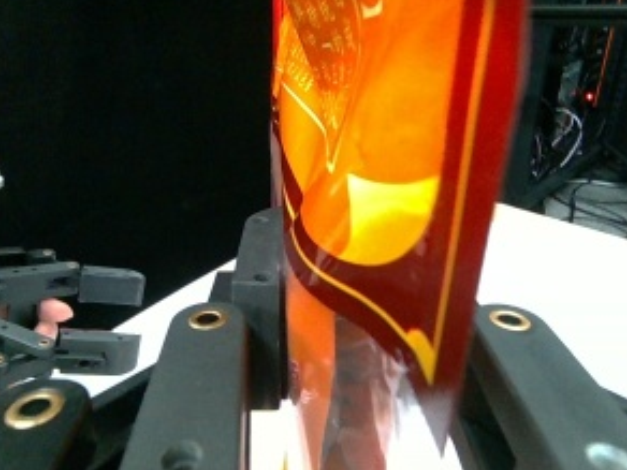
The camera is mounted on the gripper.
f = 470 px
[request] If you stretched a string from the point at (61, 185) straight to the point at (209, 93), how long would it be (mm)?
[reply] 413 millimetres
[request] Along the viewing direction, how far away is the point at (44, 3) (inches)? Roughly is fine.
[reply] 34 inches
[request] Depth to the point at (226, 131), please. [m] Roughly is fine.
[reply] 1.21 metres
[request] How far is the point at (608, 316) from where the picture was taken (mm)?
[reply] 367 millimetres
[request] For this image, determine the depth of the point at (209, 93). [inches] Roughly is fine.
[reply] 45 inches
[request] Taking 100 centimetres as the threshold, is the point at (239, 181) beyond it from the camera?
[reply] Yes
